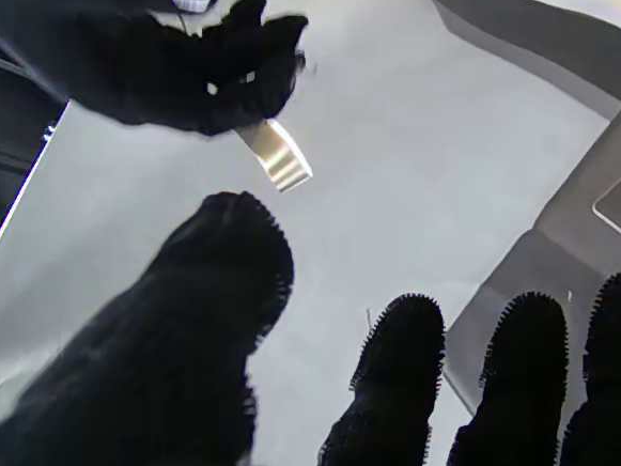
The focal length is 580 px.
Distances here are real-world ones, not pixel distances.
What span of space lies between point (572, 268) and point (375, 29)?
47.4 cm

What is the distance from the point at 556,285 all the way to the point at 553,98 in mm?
212

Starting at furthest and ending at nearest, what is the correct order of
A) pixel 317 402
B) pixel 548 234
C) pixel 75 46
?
1. pixel 317 402
2. pixel 548 234
3. pixel 75 46

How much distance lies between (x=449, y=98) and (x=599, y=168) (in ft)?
0.75

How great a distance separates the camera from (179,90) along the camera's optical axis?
0.30 m

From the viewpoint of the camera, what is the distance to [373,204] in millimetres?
705

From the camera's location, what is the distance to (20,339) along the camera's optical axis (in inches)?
45.70

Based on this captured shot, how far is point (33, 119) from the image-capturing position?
580.0cm

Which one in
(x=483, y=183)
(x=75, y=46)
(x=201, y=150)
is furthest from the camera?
(x=201, y=150)

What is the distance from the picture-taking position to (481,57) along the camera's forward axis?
684mm

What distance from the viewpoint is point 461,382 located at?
1.756ft

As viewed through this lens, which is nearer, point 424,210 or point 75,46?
point 75,46

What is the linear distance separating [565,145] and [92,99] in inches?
16.95

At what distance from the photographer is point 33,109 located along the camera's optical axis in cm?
589.2

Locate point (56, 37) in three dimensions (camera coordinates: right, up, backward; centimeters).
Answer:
(-10.5, 8.3, -28.3)

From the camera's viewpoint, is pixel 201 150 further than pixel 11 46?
Yes

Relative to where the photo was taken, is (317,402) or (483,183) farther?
(317,402)

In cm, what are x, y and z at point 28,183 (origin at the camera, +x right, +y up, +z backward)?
(-48.3, 8.6, -117.8)

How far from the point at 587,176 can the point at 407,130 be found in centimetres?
25.4

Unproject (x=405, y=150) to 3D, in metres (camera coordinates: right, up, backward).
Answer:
(0.118, 0.101, -0.707)

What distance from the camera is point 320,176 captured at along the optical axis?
2.632ft

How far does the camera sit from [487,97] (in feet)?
2.13

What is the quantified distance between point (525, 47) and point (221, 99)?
0.47 meters
